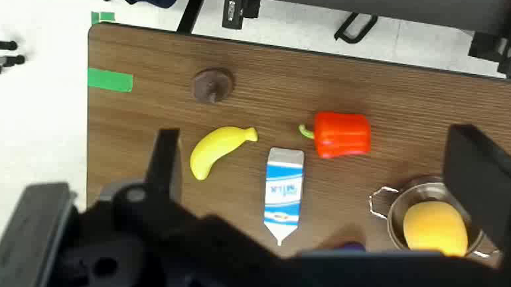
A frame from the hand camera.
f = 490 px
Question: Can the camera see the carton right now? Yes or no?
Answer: yes

